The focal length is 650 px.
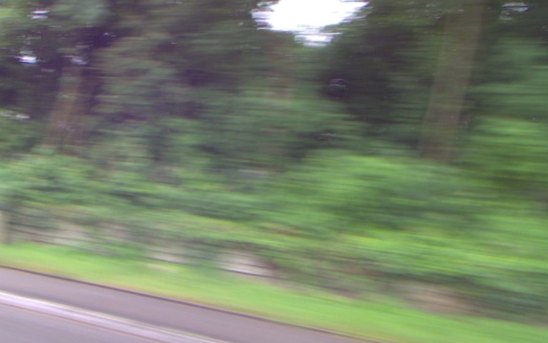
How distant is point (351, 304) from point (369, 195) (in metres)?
1.93

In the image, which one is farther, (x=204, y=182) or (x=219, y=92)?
(x=219, y=92)

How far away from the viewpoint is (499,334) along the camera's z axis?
10.3 m

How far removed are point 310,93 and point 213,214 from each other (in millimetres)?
5355

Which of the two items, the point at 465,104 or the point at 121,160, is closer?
the point at 121,160

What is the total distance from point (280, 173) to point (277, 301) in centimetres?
483

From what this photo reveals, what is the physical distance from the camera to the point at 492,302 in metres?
11.2

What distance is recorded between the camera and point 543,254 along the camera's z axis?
10.9 metres

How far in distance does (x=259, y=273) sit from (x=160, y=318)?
3762 millimetres

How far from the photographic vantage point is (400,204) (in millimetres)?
12700

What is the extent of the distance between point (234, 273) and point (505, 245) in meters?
4.71

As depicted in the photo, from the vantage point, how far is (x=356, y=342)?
31.9ft

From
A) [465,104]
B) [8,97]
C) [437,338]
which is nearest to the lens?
[437,338]

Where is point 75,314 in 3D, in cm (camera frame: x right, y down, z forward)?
(-264, 185, 838)

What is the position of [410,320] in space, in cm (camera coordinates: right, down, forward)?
(209, 229, 1090)

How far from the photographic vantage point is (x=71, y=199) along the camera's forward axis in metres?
14.7

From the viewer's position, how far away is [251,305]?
10.5 meters

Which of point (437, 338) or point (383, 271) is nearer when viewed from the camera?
point (437, 338)

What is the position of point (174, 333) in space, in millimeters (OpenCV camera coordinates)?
(-1260, 1993, 8239)

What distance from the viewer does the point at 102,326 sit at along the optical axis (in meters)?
8.26

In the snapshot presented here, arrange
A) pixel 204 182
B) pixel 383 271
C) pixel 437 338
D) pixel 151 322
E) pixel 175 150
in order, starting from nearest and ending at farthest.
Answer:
1. pixel 151 322
2. pixel 437 338
3. pixel 383 271
4. pixel 204 182
5. pixel 175 150

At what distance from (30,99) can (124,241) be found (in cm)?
1086

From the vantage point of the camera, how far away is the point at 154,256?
1353cm
